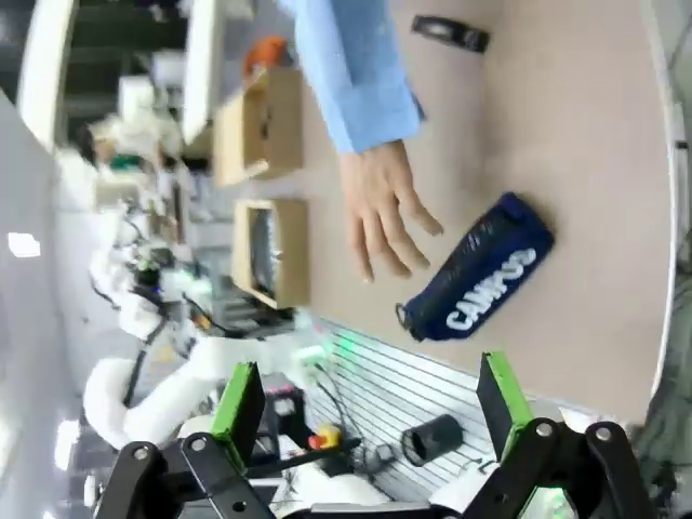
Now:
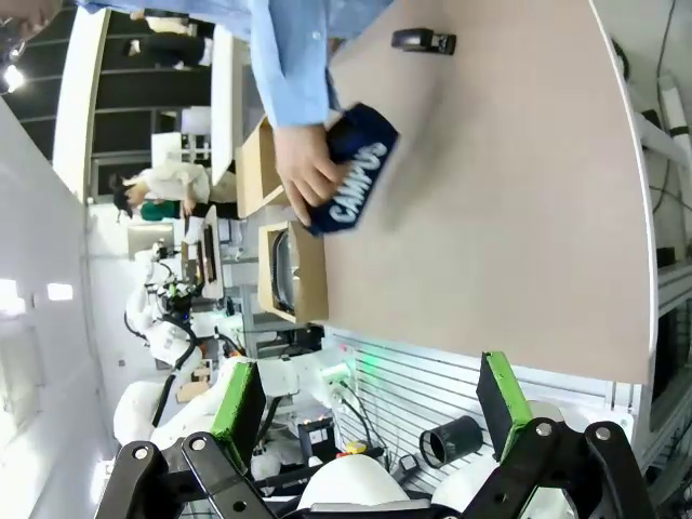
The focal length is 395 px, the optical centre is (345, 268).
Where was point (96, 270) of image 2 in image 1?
[61, 224]
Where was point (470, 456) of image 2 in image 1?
[452, 456]
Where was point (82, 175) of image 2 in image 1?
[50, 122]
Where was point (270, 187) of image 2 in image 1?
[252, 159]
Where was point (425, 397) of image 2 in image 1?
[403, 389]
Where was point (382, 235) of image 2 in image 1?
hidden
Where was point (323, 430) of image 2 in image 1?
[289, 401]
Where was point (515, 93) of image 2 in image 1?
[553, 111]
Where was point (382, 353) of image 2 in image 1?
[360, 340]
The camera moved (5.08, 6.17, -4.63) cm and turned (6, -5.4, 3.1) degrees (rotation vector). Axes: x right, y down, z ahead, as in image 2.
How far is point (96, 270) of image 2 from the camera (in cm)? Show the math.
In image 1: (61, 224)
Lens distortion: too large to triangulate
Depth by eye ~ 547.4 cm
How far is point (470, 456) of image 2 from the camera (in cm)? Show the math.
In image 1: (452, 456)
Lens distortion: too large to triangulate
Depth by eye ~ 71.9 cm
